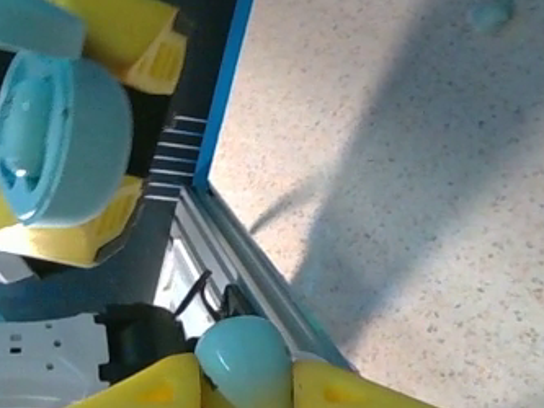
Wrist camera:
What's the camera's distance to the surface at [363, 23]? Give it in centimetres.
It's about 48.5 centimetres away.
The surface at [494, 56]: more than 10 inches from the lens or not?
Yes
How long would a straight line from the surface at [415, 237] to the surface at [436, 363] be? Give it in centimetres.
About 7.6 centimetres.
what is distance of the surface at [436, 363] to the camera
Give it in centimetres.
Approximately 38.6 centimetres.
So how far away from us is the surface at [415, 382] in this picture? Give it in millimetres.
Maybe 400 millimetres.
